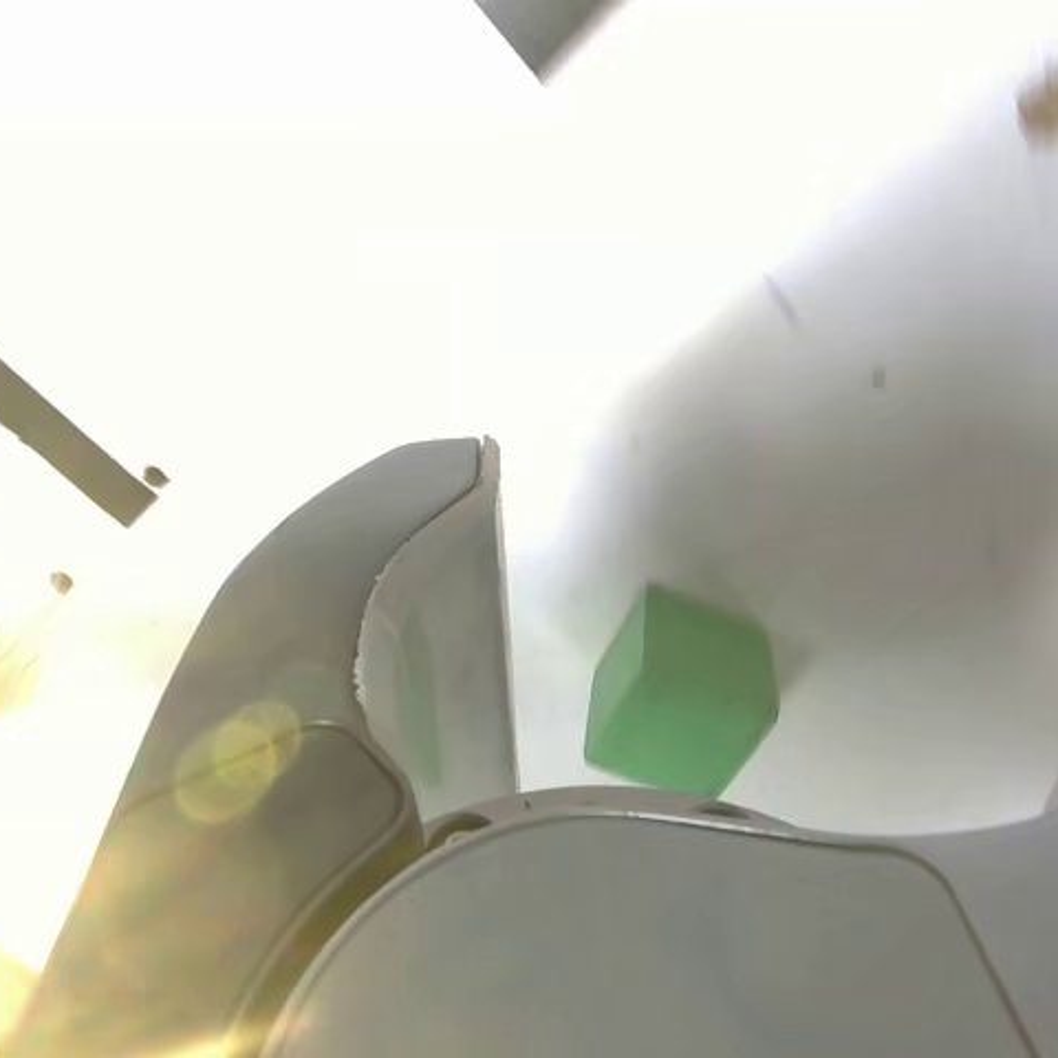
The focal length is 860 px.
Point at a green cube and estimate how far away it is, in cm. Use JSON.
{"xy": [682, 710], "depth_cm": 23.1}
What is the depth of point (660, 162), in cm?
19.8
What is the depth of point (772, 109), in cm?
18.9
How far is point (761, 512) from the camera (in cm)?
23.8
